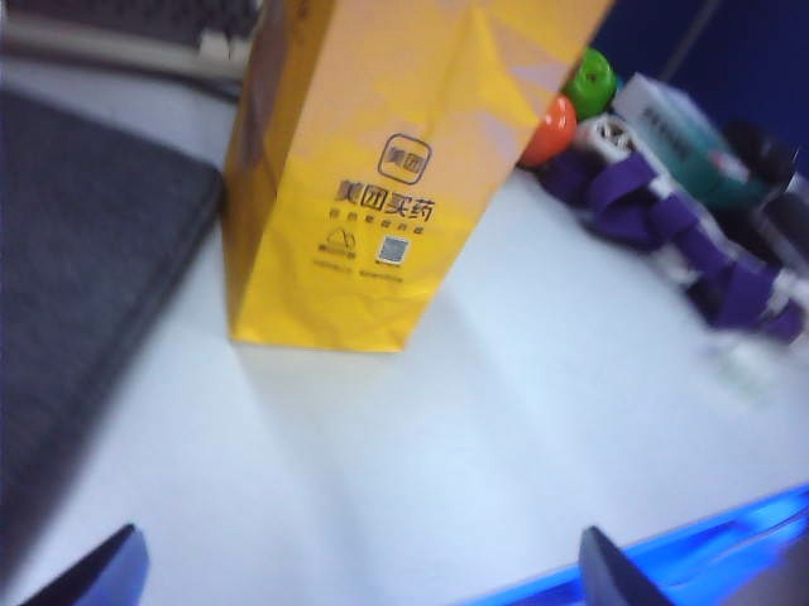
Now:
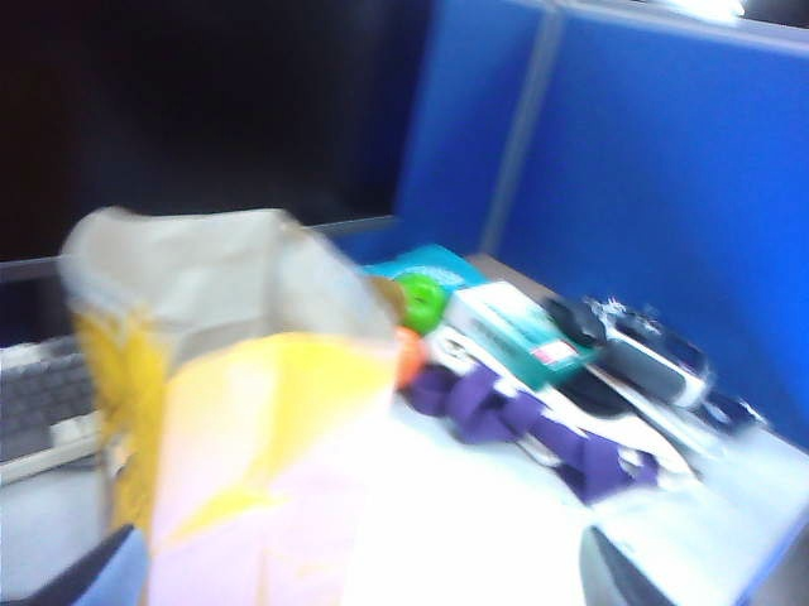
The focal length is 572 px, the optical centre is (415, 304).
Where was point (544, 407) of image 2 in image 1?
[699, 218]
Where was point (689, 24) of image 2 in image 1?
out of view
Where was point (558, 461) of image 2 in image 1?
[697, 276]
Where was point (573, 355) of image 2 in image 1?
[748, 181]
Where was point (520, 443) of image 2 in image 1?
[654, 255]
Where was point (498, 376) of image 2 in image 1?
[657, 174]
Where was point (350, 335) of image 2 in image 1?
out of view
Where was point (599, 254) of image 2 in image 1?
[788, 127]
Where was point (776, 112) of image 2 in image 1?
out of view
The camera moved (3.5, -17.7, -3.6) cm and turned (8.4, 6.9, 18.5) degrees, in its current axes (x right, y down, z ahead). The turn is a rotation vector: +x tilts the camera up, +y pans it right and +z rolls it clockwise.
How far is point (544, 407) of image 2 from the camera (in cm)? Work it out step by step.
Same point in image 1: (699, 218)
Lens distortion: small
With the camera's turn undone = (699, 218) rotated by (-8.4, -6.9, -18.5) degrees = (588, 234)
Shift in y = 234 - 407 = -173 px
Pixels from centre = 234 - 304 = -70 px
Depth = (focal length × move down - pixels from centre × move ahead) / shift = (572 × (-17.7) - (-70) × (-3.6)) / (-173) = (-10124.4 - 252) / (-173) = -10376.4 / (-173) = 60.0 cm
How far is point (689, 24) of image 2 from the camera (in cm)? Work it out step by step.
Same point in image 1: out of view, so can't triangulate
Estimated depth ≈ 75.0 cm
